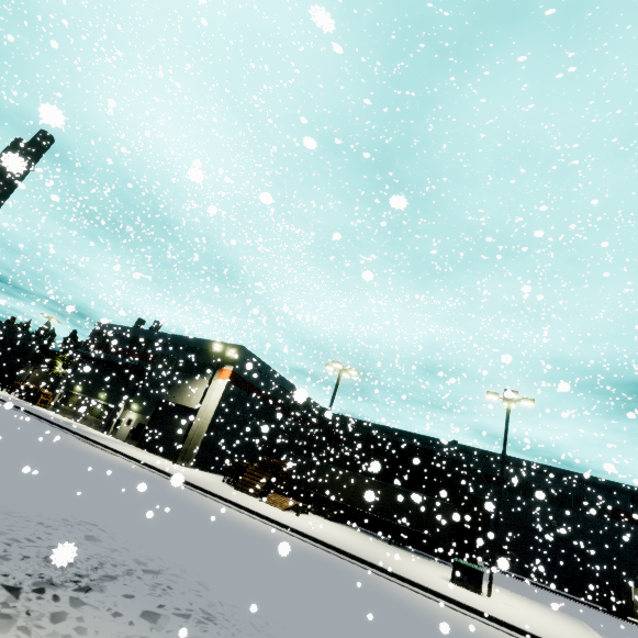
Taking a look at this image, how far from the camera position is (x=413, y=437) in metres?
43.3

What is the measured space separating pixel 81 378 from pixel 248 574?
127ft

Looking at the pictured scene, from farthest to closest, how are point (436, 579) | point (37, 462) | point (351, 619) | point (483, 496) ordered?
point (483, 496) > point (436, 579) > point (37, 462) > point (351, 619)

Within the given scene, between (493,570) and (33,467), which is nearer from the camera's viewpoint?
(493,570)

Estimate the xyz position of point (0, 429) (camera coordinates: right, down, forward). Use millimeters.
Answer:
(-16165, 5746, 17794)

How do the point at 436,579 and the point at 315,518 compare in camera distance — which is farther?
the point at 315,518

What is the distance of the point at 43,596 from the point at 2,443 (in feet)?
44.3

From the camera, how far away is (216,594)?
23.8ft

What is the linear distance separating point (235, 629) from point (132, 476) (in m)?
14.1

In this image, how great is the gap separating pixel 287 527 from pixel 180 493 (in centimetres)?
552

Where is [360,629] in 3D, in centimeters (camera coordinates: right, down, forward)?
(97, 726, 798)

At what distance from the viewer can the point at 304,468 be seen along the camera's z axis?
1228 inches

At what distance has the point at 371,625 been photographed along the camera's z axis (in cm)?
848

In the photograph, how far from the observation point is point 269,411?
37.1 meters

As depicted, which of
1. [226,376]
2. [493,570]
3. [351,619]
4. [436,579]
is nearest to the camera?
[351,619]

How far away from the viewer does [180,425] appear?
30.9m

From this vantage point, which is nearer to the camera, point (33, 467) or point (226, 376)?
point (33, 467)

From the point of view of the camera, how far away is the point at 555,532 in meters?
34.1

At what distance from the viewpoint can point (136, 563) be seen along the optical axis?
24.4 ft

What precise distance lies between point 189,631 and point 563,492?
139 feet

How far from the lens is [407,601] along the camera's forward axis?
1179 cm

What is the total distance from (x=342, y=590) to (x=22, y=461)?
12205 mm

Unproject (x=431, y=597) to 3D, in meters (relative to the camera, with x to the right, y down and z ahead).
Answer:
(4.29, 10.75, 13.17)
